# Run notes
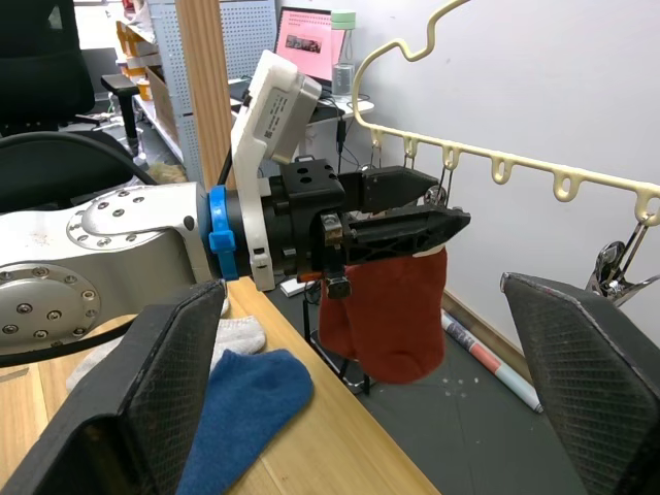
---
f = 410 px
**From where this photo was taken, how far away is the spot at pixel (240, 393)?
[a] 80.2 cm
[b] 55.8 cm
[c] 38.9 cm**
c

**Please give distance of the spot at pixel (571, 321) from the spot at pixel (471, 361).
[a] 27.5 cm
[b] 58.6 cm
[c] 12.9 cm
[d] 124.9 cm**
d

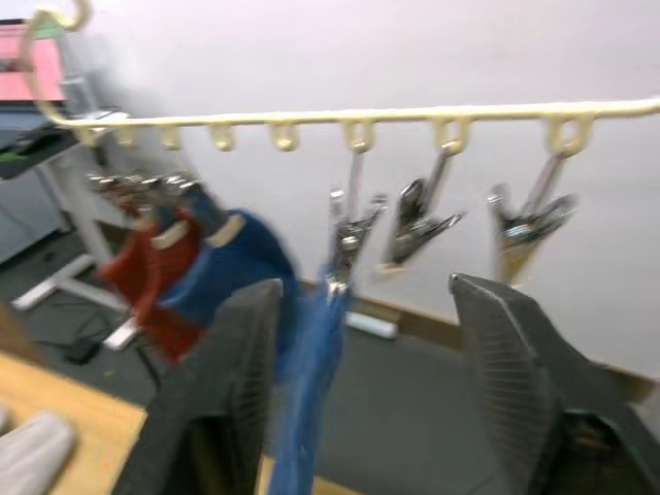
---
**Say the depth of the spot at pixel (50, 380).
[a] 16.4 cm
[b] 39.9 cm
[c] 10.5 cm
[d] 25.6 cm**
b

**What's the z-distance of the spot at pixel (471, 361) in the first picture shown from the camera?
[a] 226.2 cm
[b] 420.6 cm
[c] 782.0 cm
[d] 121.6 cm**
d

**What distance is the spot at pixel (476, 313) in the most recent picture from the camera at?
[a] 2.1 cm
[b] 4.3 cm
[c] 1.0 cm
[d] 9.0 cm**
d

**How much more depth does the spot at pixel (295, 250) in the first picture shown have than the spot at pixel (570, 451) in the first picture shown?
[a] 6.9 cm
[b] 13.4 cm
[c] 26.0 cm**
b

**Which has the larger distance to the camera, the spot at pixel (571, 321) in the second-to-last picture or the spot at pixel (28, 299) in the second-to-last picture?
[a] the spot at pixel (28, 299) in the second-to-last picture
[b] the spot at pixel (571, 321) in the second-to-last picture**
a

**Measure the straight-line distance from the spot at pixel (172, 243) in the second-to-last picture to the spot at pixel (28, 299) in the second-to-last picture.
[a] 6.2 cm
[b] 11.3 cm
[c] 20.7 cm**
a

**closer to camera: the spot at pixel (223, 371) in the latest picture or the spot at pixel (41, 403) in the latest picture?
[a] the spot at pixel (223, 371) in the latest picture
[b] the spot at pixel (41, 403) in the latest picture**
a

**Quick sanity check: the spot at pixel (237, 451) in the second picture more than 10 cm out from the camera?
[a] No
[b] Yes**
a

